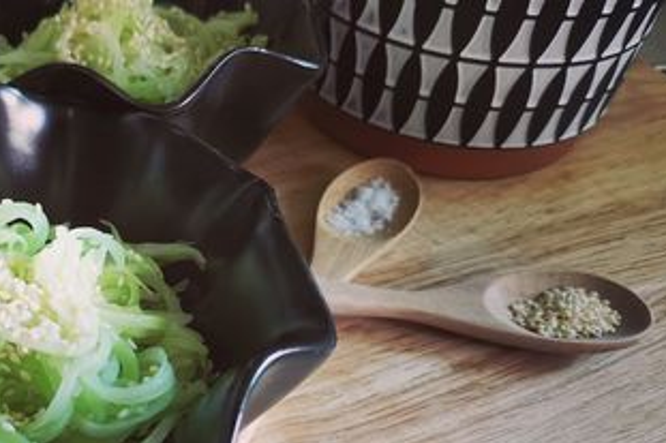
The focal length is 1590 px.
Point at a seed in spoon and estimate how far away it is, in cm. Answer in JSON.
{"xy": [566, 313], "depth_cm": 48.4}
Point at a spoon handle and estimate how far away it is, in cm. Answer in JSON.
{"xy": [416, 307], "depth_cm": 47.9}
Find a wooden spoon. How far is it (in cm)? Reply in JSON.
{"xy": [491, 307], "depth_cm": 48.4}
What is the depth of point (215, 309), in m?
0.44
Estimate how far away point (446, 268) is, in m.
0.51
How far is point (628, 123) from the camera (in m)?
0.58
